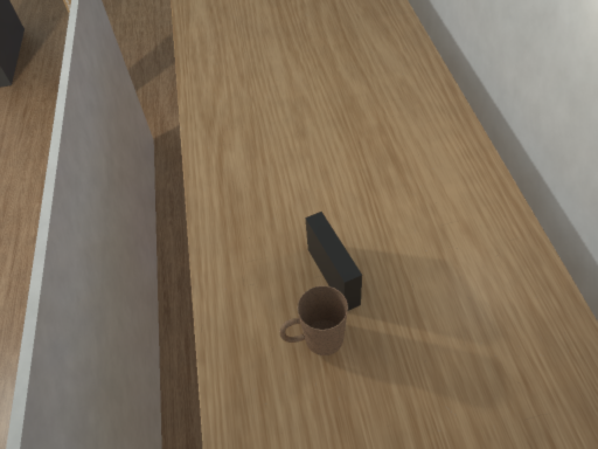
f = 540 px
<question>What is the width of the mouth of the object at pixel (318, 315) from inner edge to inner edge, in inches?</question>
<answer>3.1 inches</answer>
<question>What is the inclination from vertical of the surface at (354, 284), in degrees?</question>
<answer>1°</answer>
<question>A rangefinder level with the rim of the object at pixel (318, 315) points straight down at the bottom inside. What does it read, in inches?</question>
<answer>4.1 inches</answer>
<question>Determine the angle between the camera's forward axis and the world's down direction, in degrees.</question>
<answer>38°</answer>
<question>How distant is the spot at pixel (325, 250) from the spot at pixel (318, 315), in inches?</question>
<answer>4.6 inches</answer>
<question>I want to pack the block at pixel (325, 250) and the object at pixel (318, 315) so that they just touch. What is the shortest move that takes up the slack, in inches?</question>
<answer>0.8 inches</answer>
